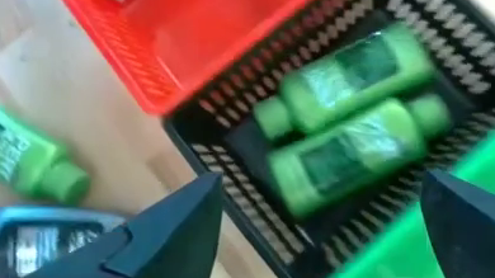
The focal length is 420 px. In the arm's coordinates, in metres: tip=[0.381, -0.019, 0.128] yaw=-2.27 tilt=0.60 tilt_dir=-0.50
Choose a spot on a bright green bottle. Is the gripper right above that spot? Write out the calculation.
Bright green bottle: pixel (343, 158)
Where the gripper would land: (342, 208)
Offset right in the image ≈ 0.001 m
Offset up in the image ≈ 0.025 m
Image right, in the arm's axes = (cos(yaw), sin(yaw)) = (cos(-2.27), sin(-2.27)) = (-0.644, -0.765)
Image up, in the arm's axes = (-sin(yaw), cos(yaw)) = (0.765, -0.644)
Move = offset right × image right + offset up × image up = 0.001 × (-0.644, -0.765) + 0.025 × (0.765, -0.644) = (0.018, -0.017) m
Goal = tip + move = (0.381, -0.019) + (0.018, -0.017) = (0.399, -0.036) m
Distance to move = √(0.018² + (-0.017)²) = 0.025 m
Lined up (within 0.02 m)? 0.025 ≥ 0.02, so no
